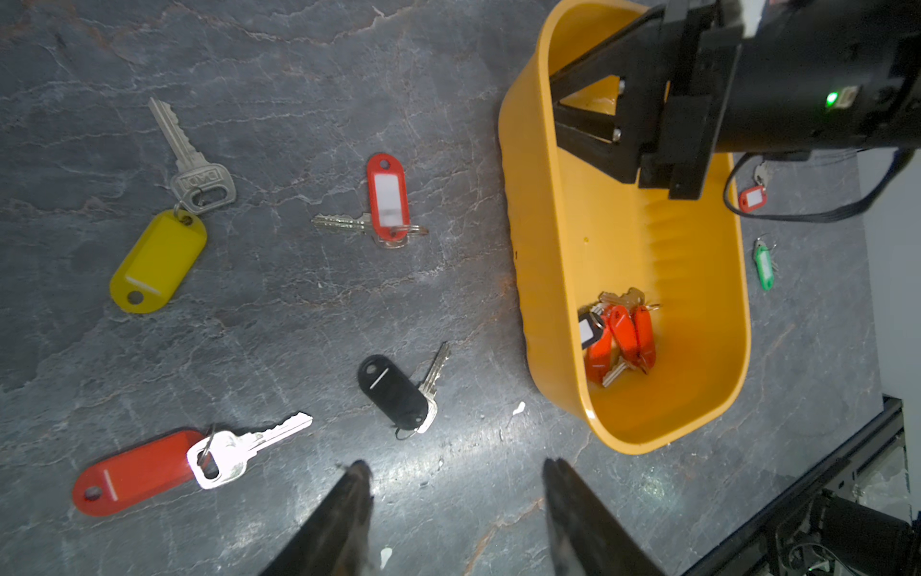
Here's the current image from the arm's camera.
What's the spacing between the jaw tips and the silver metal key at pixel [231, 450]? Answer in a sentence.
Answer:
The Euclidean distance from the gripper fingertips to the silver metal key at pixel [231, 450] is 13 centimeters.
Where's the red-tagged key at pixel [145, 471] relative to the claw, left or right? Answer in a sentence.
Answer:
Horizontally, the red-tagged key at pixel [145, 471] is offset from the gripper to the left.
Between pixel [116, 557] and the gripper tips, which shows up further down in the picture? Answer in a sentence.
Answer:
In the picture, pixel [116, 557] appears further down.
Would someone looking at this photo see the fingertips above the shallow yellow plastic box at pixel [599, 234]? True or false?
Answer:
False.
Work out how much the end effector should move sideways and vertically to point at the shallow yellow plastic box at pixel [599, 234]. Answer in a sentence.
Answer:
For the TCP to aim directly at the shallow yellow plastic box, the required in-plane correction is 11 centimeters right and 1 centimeter up.
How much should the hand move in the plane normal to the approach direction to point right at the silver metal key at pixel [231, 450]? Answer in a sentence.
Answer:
The sideways and vertical offset from the gripper's axis to the silver metal key at pixel [231, 450] is 11 centimeters left and 5 centimeters down.
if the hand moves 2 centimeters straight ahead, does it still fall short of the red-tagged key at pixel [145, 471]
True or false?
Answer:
True
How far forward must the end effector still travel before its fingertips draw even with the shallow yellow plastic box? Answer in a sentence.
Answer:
Along the tool axis, the shallow yellow plastic box sits beyond the tool tip by 19 centimeters.
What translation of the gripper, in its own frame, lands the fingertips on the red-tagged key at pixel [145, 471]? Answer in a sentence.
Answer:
The hand-frame displacement from the fingertips to the red-tagged key at pixel [145, 471] is 14 centimeters left, 5 centimeters down and 3 centimeters forward.
